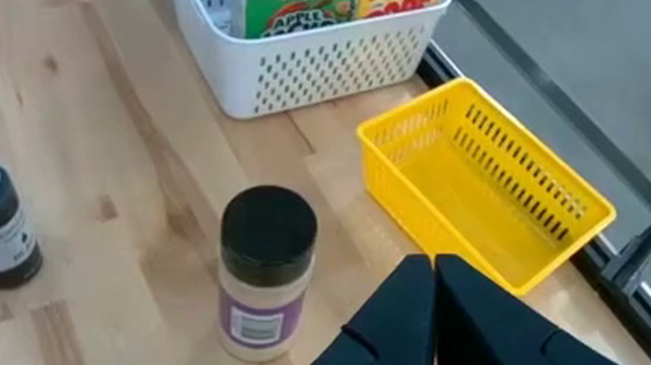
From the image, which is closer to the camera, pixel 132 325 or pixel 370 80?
pixel 132 325

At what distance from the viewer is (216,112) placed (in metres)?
0.470

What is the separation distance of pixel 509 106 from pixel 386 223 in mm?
1475

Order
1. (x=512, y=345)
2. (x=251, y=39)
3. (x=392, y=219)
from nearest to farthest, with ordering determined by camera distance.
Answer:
1. (x=512, y=345)
2. (x=251, y=39)
3. (x=392, y=219)

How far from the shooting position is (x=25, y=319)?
1.161 feet

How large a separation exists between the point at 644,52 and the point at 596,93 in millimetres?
374

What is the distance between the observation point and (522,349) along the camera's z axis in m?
0.068

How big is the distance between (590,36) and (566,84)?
0.325 metres

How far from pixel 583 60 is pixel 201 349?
196.5 centimetres

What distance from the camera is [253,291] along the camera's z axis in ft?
0.963

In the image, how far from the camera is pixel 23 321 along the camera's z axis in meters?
0.353

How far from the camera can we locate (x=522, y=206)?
0.439 metres

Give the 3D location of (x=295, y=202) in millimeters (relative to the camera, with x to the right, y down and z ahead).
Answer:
(-13, 10, 293)

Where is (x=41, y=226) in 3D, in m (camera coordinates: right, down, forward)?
(-0.173, 0.027, 0.391)

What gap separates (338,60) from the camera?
0.446 m

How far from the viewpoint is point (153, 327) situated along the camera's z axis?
1.182ft

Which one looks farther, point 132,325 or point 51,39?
point 51,39

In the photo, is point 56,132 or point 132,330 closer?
point 132,330

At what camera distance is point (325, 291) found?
388mm

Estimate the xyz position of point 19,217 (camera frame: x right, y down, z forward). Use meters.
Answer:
(-0.158, 0.018, 0.332)

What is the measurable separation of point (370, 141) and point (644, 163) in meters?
1.609

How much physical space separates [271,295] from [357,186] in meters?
0.163

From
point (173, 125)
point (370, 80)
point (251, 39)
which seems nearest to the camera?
point (251, 39)
